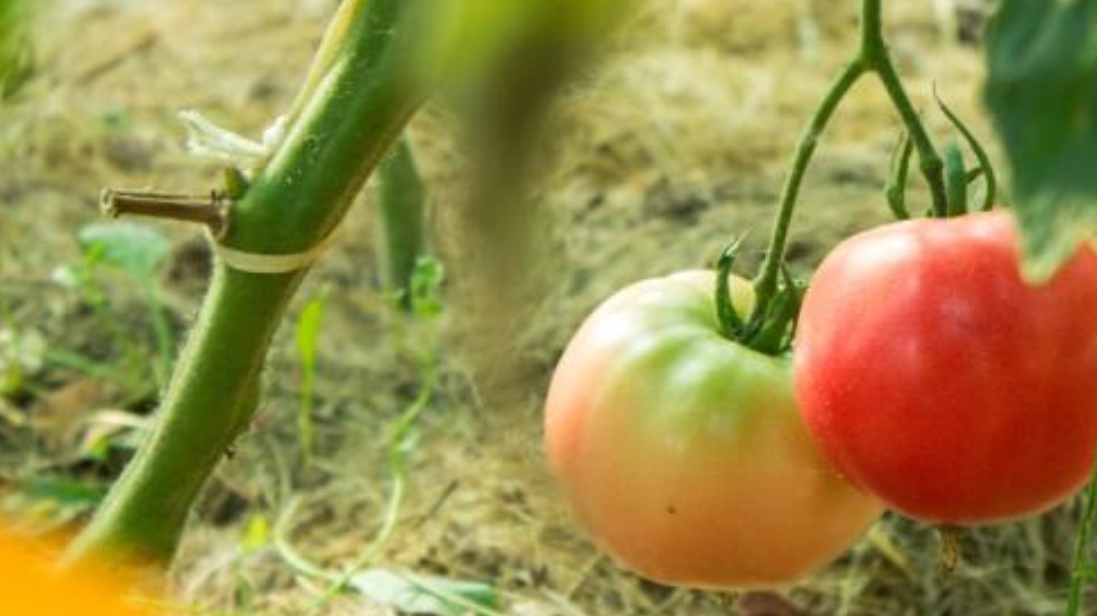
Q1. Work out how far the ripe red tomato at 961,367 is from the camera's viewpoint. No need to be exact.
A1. 33 inches.

